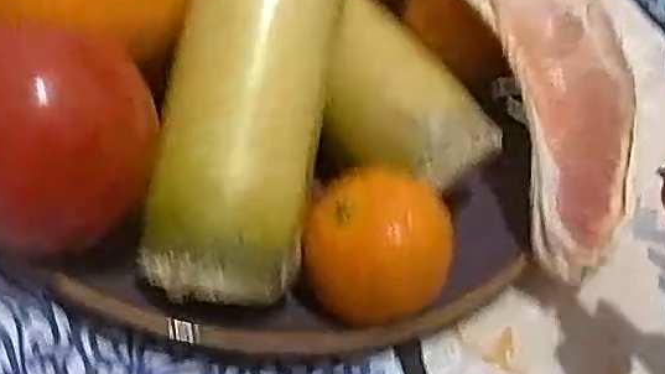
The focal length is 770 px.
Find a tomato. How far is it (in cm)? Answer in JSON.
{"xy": [41, 121], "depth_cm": 13.9}
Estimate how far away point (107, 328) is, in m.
0.171
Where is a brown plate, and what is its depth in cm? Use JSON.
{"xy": [488, 211], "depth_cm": 19.8}
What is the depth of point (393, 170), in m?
0.180
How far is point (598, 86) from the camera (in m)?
0.185
